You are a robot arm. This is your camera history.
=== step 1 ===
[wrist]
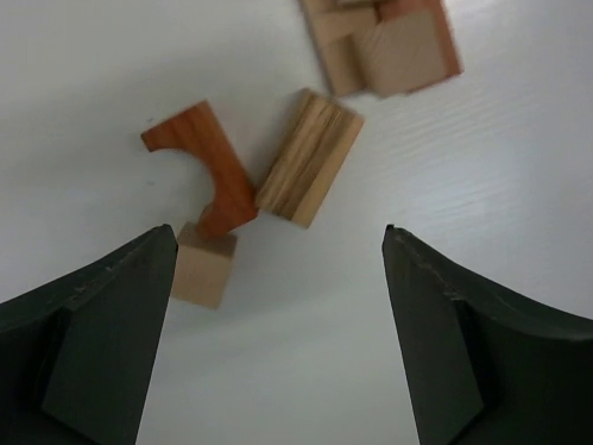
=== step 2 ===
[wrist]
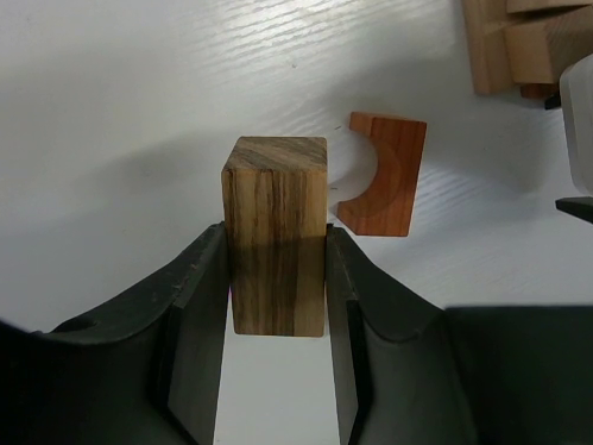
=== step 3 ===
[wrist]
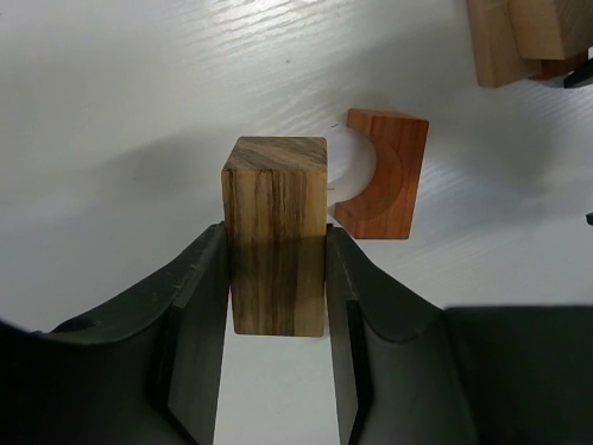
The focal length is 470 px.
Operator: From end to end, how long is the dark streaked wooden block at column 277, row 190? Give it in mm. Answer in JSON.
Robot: {"result_mm": 64}
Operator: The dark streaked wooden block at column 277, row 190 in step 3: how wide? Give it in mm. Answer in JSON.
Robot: {"result_mm": 29}
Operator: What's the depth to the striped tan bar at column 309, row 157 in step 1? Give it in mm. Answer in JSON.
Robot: {"result_mm": 216}
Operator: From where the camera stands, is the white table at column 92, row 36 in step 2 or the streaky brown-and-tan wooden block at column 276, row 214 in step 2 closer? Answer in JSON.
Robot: {"result": "streaky brown-and-tan wooden block"}
